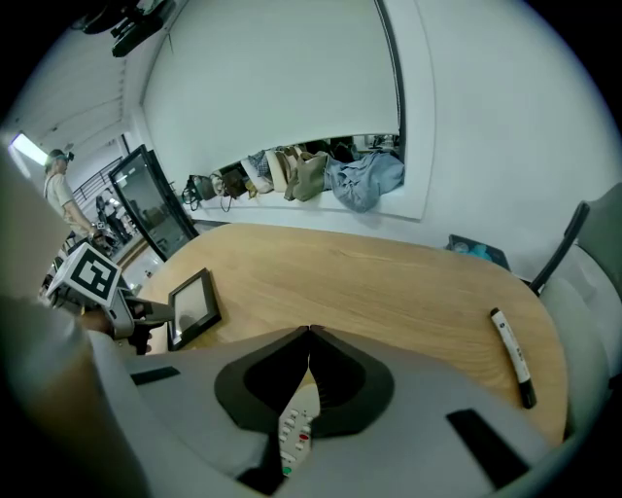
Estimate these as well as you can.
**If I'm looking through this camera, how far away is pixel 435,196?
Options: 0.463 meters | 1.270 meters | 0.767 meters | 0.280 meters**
0.463 meters

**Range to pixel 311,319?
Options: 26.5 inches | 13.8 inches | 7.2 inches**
7.2 inches

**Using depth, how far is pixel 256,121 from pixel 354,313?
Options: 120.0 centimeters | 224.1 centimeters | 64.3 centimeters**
120.0 centimeters

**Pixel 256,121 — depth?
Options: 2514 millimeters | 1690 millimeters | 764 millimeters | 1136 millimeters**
764 millimeters

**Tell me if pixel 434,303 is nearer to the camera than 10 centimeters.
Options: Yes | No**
No

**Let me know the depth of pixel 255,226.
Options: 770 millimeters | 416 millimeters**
416 millimeters

